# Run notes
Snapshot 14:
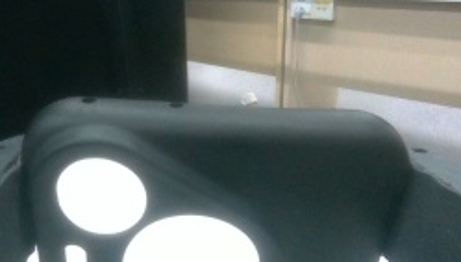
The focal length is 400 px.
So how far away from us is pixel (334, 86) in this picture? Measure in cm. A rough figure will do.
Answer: 169
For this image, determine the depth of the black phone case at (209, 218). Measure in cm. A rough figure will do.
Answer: 8
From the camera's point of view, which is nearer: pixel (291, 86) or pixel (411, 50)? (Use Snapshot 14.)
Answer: pixel (411, 50)
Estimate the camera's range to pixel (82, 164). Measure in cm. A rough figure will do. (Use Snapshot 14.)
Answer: 7
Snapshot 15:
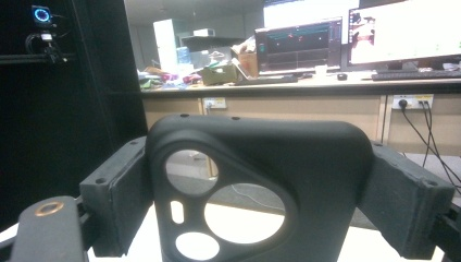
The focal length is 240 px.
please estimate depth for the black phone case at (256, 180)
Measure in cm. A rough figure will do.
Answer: 8
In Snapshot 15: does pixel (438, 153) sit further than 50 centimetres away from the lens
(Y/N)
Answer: Y
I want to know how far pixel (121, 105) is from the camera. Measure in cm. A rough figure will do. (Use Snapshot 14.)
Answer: 8
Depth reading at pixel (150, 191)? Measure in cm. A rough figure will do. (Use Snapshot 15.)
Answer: 9
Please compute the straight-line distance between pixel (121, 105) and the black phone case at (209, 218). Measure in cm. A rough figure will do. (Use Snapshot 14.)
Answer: 3
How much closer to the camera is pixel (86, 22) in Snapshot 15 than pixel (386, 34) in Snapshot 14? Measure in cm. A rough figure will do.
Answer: 22
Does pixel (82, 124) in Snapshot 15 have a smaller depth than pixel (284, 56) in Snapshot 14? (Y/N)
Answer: Y
